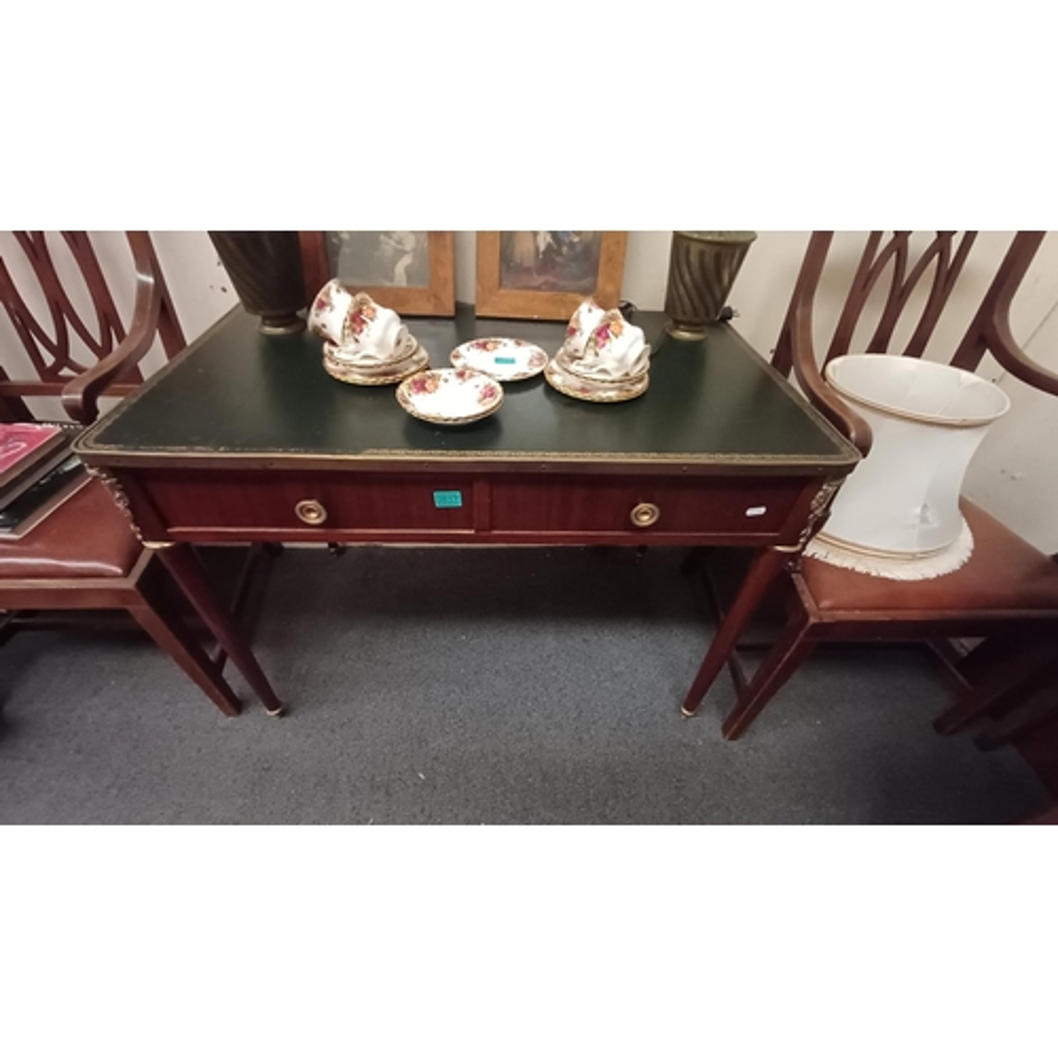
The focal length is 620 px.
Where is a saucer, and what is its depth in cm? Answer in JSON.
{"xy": [377, 371], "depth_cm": 92.4}
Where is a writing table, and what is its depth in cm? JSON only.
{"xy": [470, 477], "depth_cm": 83.1}
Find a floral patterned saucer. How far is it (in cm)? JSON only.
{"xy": [449, 396], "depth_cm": 89.7}
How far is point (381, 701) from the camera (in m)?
1.313
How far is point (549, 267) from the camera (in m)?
1.140
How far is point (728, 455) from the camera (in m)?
0.828
